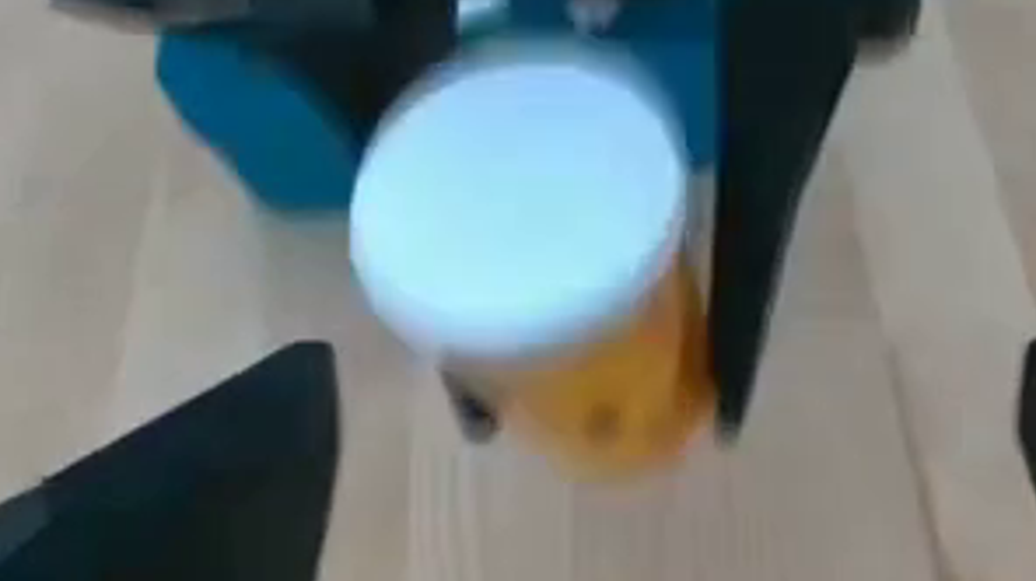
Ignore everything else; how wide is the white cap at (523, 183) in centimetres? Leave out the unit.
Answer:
4.4
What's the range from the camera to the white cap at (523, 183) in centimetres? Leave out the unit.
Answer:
14.8
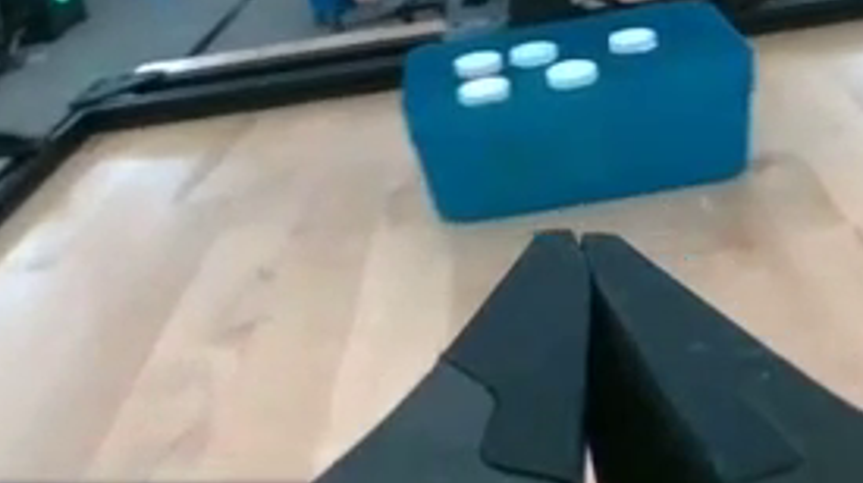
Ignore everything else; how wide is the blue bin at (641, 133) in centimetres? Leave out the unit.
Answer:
17.4
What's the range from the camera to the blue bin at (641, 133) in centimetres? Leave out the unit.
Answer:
52.0
